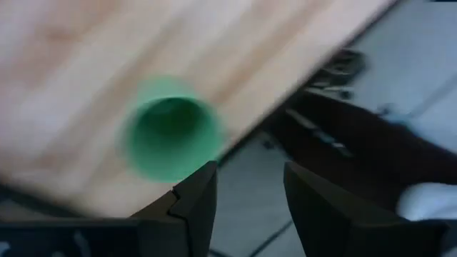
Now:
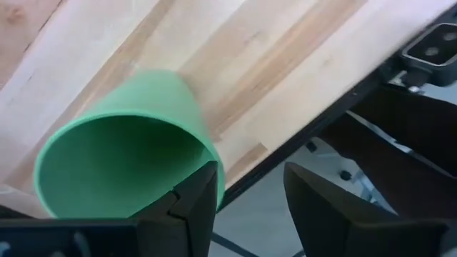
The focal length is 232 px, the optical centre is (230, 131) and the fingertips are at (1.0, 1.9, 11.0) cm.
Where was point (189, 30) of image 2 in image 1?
[185, 47]
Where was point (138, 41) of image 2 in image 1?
[148, 54]
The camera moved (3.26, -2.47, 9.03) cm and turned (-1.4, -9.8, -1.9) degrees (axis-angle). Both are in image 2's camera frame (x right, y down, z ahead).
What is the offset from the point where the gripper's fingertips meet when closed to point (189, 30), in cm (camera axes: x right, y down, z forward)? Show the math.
In image 1: (185, 47)
Lens distortion: small
With the camera's turn undone = (185, 47) rotated by (1.4, 9.8, 1.9) degrees = (228, 41)
Shift in x = 228 - 189 = 39 px
Pixels from centre = 228 - 230 = -2 px
Depth = (focal length × move right - pixels from centre × move ahead) / shift = (232 × 3.26 - (-2) × 9.03) / 39 = (756.32 - (-18.06)) / 39 = 774.38 / 39 = 19.9 cm
Right of the camera = (x - centre x) × depth / focal length = (189 - 230) × 19.9 / 232 = -3.5 cm
Down from the camera = (y - centre y) × depth / focal length = (30 - 131) × 19.9 / 232 = -8.7 cm
From the fingertips = (right, down, depth) - fingertips = (-3.5, -8.7, 19.9) - (1.0, 1.9, 11.0) = (-4.5, -10.6, 8.9) cm
Between the fingers? no
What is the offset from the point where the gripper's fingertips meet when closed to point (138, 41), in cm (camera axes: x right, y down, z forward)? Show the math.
In image 1: (148, 54)
Lens distortion: small
With the camera's turn undone = (148, 54) rotated by (1.4, 9.8, 1.9) degrees = (193, 49)
Shift in x = 193 - 138 = 55 px
Pixels from centre = 193 - 230 = -37 px
Depth = (focal length × move right - pixels from centre × move ahead) / shift = (232 × 3.26 - (-37) × 9.03) / 55 = (756.32 - (-334.11)) / 55 = 1090.43 / 55 = 19.8 cm
Right of the camera = (x - centre x) × depth / focal length = (138 - 230) × 19.8 / 232 = -7.9 cm
Down from the camera = (y - centre y) × depth / focal length = (41 - 131) × 19.8 / 232 = -7.7 cm
From the fingertips = (right, down, depth) - fingertips = (-7.9, -7.7, 19.8) - (1.0, 1.9, 11.0) = (-8.9, -9.6, 8.8) cm
Between the fingers? no
